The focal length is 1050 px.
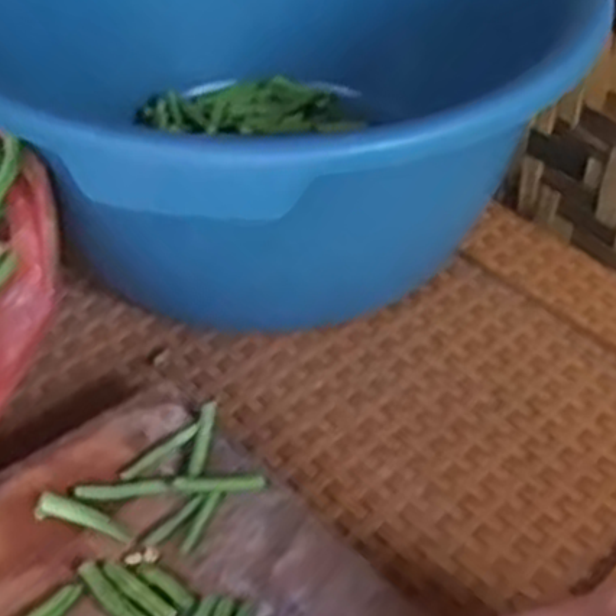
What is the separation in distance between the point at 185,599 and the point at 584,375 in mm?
274

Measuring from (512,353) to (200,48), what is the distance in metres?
0.34

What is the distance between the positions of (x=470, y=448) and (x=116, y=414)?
0.19m

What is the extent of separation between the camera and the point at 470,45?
0.70 metres

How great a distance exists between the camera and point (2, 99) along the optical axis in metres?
0.49

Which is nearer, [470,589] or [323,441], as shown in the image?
[470,589]

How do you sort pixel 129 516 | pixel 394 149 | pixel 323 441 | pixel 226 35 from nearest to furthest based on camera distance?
pixel 394 149 → pixel 129 516 → pixel 323 441 → pixel 226 35

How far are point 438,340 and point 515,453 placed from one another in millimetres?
94

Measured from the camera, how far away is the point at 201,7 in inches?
30.09

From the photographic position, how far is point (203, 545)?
494 millimetres

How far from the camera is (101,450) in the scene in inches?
20.58

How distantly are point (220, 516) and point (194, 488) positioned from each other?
0.02 m

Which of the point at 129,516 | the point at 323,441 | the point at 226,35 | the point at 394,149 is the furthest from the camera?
the point at 226,35

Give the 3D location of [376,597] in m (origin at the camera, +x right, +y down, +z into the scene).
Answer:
(0.030, 0.125, 0.461)

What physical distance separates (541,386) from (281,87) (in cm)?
34.0

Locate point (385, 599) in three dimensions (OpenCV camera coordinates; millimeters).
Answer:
(34, 126, 460)

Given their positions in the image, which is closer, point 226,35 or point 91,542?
point 91,542

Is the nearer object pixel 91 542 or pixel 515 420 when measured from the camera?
pixel 91 542

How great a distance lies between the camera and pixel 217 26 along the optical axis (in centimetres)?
77.6

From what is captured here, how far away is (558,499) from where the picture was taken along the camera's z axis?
0.55m

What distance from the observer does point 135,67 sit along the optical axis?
30.53 inches

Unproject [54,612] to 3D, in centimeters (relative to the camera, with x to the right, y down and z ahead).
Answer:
(-10.7, 12.9, 46.5)

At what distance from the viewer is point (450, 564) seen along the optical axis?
20.35 inches
